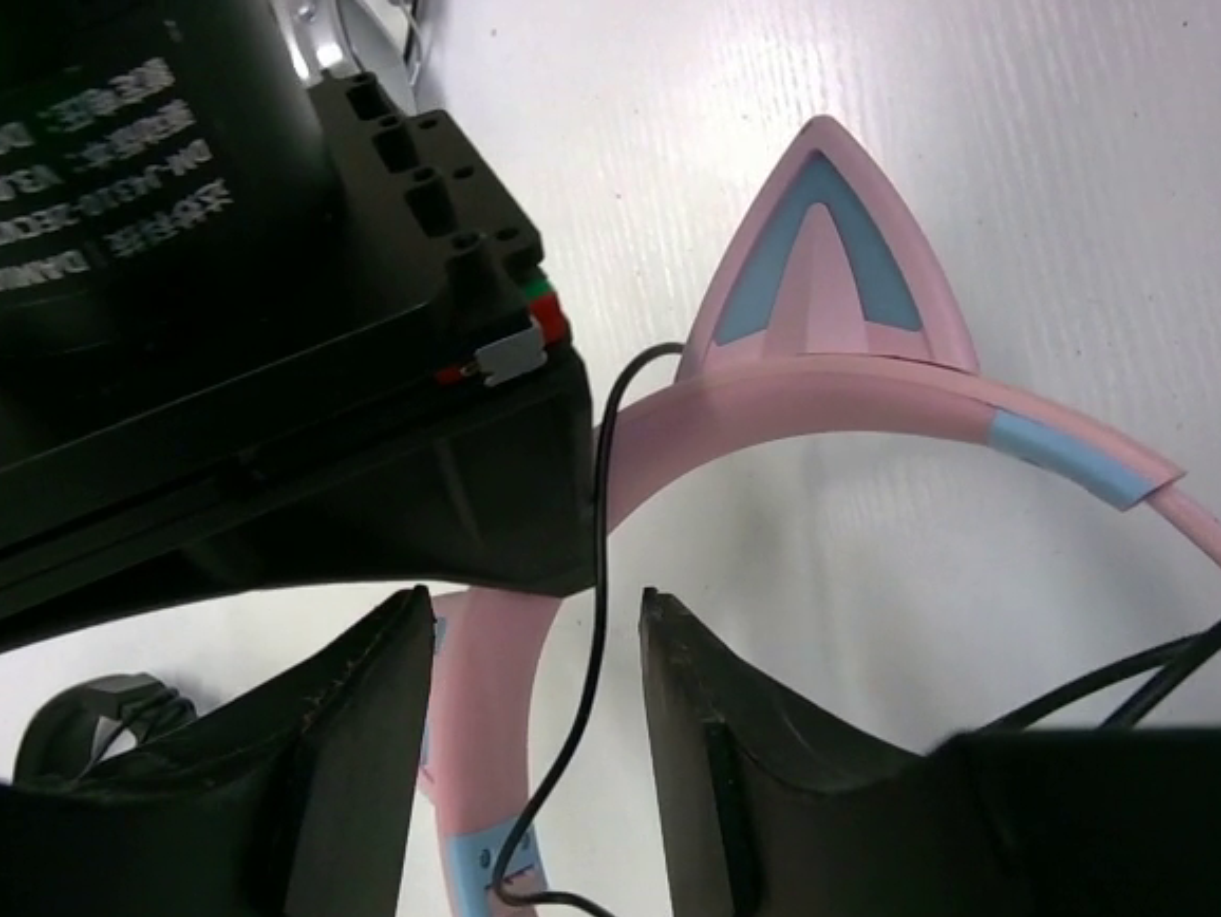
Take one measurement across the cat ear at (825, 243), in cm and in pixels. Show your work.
True size ~ 4.2 cm
Edge pixels: (824, 117), (827, 351)
Size in the image = sqrt((827 - 824)**2 + (351 - 117)**2) = 234 px
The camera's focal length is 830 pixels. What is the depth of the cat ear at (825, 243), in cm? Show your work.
Distance = focal length * true size / size in the image = 830 * 4.2 / 234 = 14.9 cm
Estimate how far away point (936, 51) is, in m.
0.26
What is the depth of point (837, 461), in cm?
27.7
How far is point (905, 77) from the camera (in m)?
0.26
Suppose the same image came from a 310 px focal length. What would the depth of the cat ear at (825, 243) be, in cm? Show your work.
Distance = focal length * true size / size in the image = 310 * 4.2 / 234 = 5.6 cm
